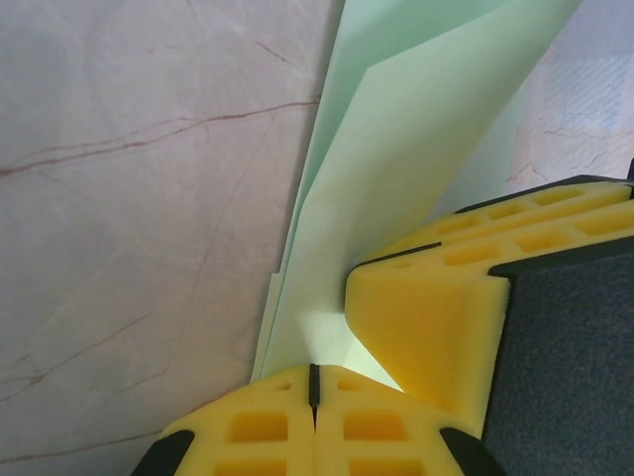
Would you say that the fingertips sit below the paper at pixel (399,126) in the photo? Yes
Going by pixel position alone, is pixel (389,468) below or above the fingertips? Below
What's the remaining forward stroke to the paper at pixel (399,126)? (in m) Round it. Approximately 0.03 m
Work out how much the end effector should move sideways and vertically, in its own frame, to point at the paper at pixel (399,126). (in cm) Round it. 2 cm to the right, then 6 cm up
